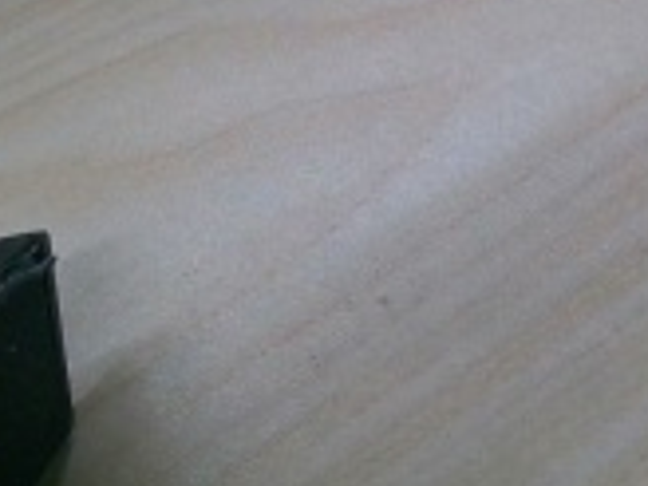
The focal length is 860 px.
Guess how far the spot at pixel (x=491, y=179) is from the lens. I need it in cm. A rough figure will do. Approx. 11 cm
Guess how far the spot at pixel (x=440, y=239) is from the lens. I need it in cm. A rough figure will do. Approx. 11 cm
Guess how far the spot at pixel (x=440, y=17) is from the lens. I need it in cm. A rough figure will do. Approx. 12 cm
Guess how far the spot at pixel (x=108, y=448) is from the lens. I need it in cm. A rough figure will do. Approx. 10 cm
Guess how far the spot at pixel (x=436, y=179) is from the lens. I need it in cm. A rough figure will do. Approx. 11 cm
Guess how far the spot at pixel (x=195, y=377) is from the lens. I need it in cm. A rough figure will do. Approx. 10 cm
